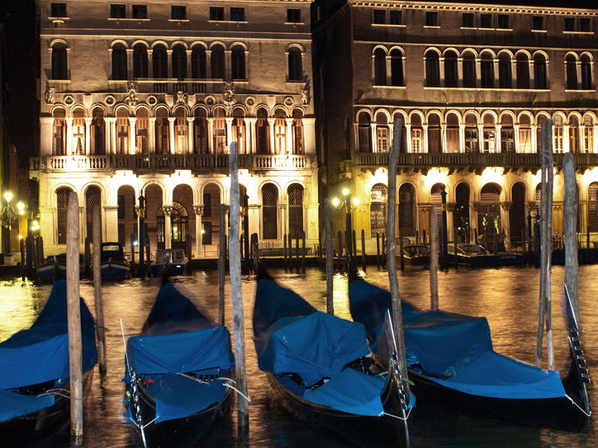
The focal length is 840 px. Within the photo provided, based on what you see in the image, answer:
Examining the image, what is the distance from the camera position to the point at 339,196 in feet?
114

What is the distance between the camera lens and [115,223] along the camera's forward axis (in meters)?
31.8

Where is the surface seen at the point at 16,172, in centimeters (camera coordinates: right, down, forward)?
(-1308, -238, 3915)

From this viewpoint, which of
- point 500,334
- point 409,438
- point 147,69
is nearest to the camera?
point 409,438

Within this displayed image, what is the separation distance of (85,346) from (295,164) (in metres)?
23.6

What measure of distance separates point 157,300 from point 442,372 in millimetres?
4826

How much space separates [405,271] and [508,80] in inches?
423

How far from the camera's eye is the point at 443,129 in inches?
1356

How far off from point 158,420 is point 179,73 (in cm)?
2642

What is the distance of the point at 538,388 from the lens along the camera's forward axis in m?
8.00

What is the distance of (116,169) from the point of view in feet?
104

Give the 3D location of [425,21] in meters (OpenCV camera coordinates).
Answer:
(5.18, -8.26, 34.13)

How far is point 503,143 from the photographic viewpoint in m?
35.1

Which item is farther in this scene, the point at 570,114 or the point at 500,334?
the point at 570,114

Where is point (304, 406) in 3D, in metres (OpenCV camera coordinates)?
(0.05, 1.82, 8.40)

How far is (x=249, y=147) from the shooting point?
1295 inches

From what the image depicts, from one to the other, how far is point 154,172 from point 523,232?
15.0m

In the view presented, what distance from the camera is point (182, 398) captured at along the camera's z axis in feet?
26.6

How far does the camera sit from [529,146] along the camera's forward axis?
35.2 meters

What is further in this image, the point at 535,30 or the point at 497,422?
the point at 535,30

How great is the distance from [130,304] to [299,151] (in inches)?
596

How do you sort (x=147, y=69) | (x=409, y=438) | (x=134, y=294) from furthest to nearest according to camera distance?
1. (x=147, y=69)
2. (x=134, y=294)
3. (x=409, y=438)
